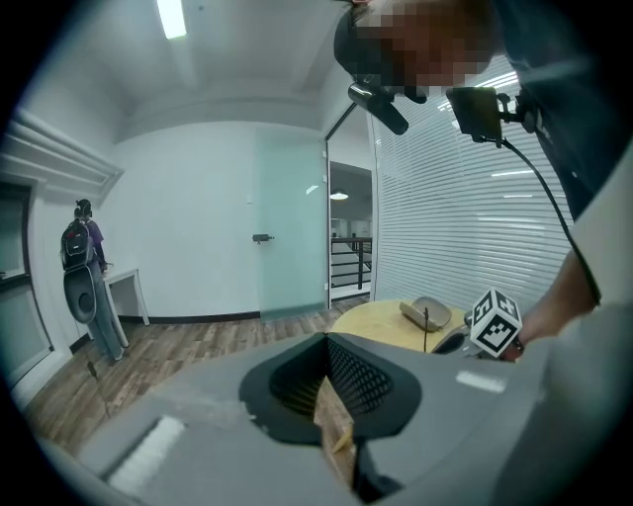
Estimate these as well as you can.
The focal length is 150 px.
measured depth of the point at (223, 180) (m) ... 1.39
depth at the point at (377, 150) (m) ... 0.90
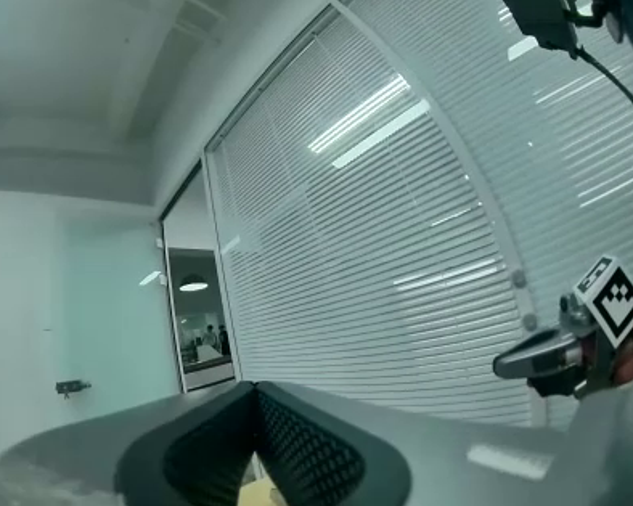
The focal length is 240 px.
measured depth of the point at (230, 153) (m) ... 1.20
depth at the point at (42, 259) (m) ... 0.99
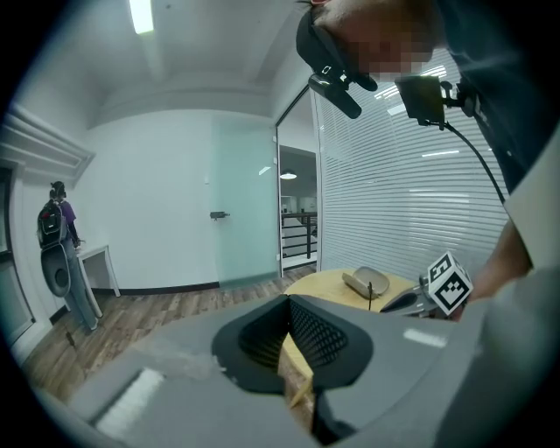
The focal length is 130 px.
measured depth of the point at (182, 160) (m) ... 1.28
depth at the point at (186, 136) (m) ... 1.26
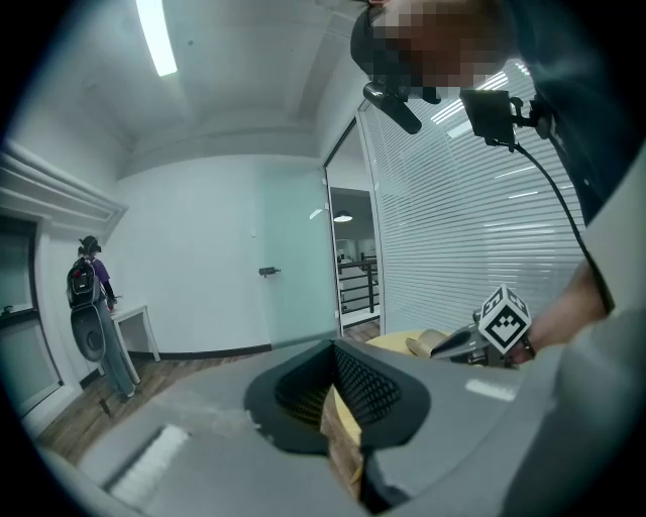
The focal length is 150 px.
measured depth of the point at (234, 229) (m) ... 1.54
depth at the point at (326, 327) (m) ... 1.86
